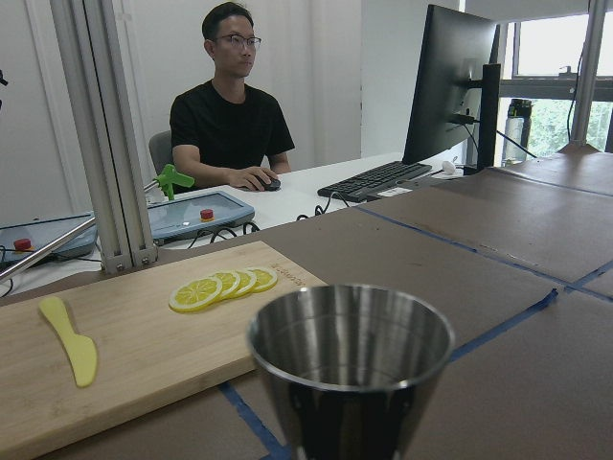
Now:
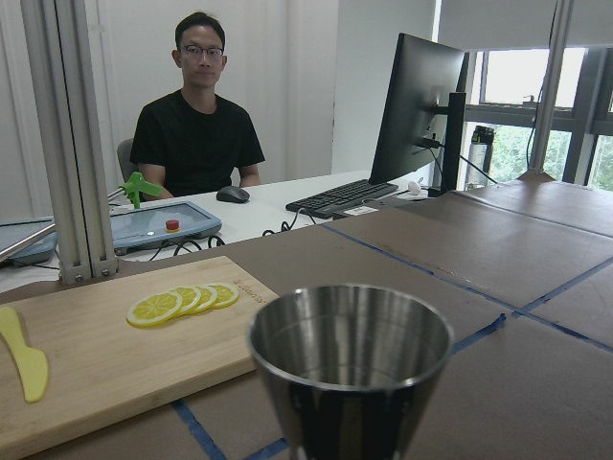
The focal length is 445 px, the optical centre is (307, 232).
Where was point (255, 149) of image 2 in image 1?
[284, 136]
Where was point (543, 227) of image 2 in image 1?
[590, 200]
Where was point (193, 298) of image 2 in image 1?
[233, 282]
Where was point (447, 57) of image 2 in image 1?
[479, 27]
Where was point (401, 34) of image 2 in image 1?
[431, 6]
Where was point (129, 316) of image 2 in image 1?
[172, 302]
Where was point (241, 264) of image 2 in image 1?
[278, 249]
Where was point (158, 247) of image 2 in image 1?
[194, 237]
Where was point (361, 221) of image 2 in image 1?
[396, 202]
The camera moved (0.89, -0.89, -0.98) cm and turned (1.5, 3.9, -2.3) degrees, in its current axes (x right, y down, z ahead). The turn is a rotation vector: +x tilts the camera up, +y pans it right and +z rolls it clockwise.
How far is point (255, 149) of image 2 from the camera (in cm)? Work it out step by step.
Same point in image 1: (284, 136)
Lens distortion: small
Corrected for the turn = (284, 136) rotated by (-1.5, -3.9, 2.3) degrees = (257, 146)
Parallax in y = 146 - 149 = -3 px, too small to triangulate
Depth ≈ 189.5 cm
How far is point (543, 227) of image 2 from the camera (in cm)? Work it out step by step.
Same point in image 1: (590, 200)
Lens distortion: small
Corrected for the turn = (590, 200) rotated by (-1.5, -3.9, 2.3) degrees = (550, 223)
Parallax in x = 550 - 543 = 7 px, too small to triangulate
Depth ≈ 85.6 cm
